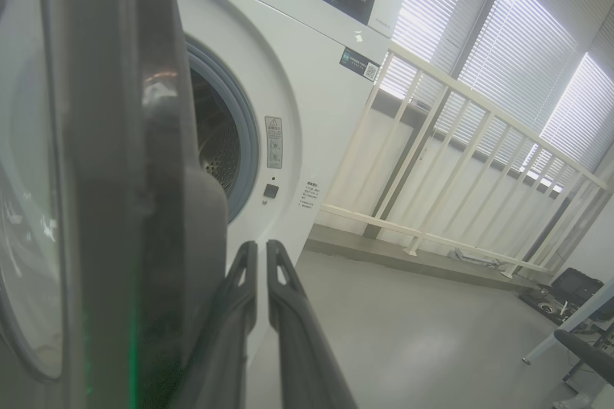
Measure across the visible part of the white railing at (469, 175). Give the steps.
Real size ≈ 82.7 cm
Edge pixels: (437, 242), (502, 110)
Size in the image = √((502 - 437)² + (242 - 110)²) = 147 px
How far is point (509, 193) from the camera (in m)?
1.747
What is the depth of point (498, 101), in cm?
160.8
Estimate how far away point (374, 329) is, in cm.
105.1
